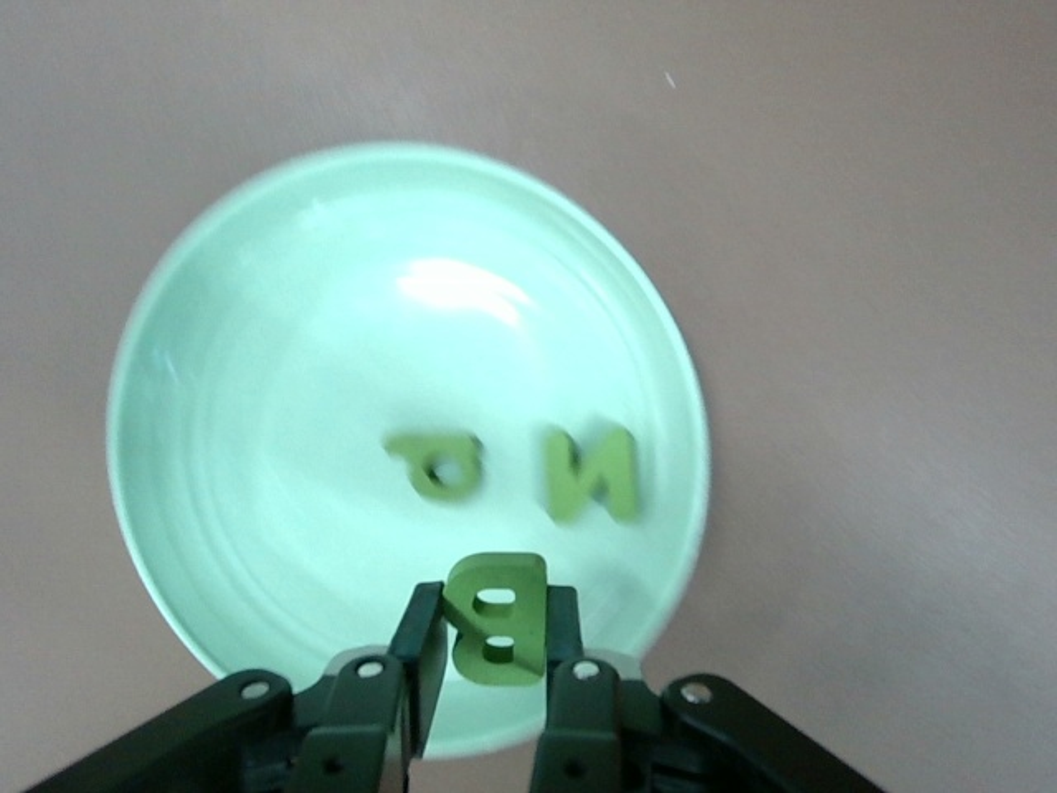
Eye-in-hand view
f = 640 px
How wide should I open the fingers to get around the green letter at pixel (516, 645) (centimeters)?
About 2.3 cm across.
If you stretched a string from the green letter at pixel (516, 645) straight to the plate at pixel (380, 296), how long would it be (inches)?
Approximately 5.1 in.
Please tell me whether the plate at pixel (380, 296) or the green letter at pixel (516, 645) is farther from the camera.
The plate, it's more distant.
